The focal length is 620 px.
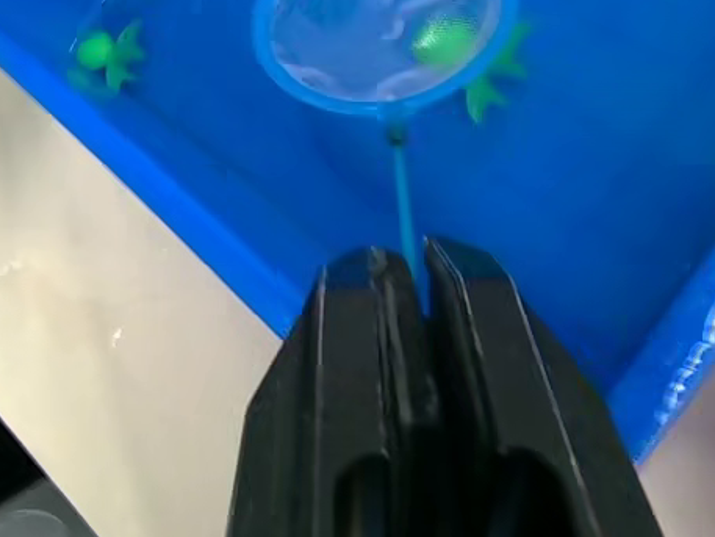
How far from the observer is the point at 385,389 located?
0.06 meters

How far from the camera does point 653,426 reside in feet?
0.35

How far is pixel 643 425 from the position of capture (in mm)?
108

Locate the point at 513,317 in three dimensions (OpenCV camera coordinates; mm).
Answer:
(18, 5, 69)

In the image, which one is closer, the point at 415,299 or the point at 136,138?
the point at 415,299

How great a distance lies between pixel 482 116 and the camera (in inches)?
7.24

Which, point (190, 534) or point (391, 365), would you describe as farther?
point (190, 534)

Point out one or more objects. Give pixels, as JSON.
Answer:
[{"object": "net", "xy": [385, 16]}]

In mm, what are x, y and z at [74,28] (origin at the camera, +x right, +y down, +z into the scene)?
(-116, -98, 248)

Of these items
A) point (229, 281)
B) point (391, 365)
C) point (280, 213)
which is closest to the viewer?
point (391, 365)

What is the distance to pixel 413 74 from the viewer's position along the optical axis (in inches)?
6.53

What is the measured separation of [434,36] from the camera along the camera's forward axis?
167 mm

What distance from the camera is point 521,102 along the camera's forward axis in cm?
18.1

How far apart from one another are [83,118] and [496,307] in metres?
0.16

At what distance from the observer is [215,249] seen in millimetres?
153

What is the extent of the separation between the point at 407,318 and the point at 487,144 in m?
0.12

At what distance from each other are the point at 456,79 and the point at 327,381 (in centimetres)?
12.2
